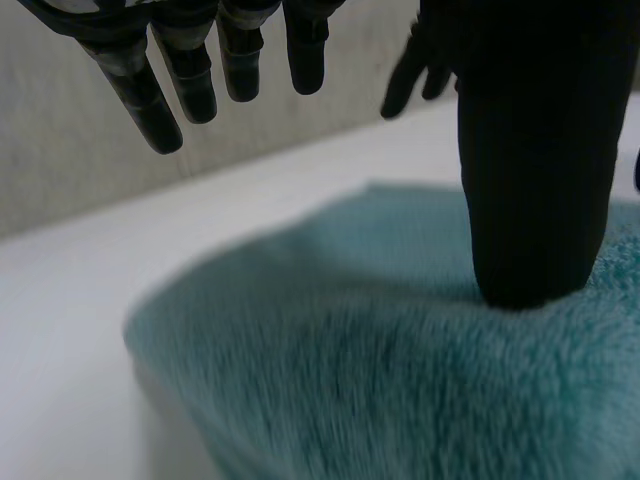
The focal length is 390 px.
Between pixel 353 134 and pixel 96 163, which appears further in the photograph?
pixel 353 134

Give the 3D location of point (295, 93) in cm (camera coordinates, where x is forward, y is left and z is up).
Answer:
(69.3, 4.5, 26.5)

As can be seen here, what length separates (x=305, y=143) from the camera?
0.730 metres

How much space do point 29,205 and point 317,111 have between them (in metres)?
0.481

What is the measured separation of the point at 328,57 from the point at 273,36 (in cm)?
11.1

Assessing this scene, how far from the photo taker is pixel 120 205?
58.9 cm

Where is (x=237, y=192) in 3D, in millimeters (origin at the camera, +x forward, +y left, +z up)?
(570, 121, 74)

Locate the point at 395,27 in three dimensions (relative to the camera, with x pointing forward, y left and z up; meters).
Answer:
(0.759, -0.145, 0.420)

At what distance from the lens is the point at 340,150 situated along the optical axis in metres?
0.687

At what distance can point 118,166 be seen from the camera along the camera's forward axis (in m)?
0.586

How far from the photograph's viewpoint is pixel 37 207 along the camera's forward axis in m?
0.548

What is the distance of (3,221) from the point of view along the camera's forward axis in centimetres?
53.3

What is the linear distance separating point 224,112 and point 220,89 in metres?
0.036

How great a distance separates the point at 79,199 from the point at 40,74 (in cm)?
16.9

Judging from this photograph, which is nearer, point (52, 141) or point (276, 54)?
point (52, 141)

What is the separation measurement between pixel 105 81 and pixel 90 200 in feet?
0.563

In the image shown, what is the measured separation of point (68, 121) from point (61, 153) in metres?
0.046

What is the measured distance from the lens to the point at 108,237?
0.495 m

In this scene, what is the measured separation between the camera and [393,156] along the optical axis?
63.3 cm

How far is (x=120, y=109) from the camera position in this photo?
0.566 meters

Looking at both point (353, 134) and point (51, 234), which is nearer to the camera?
point (51, 234)
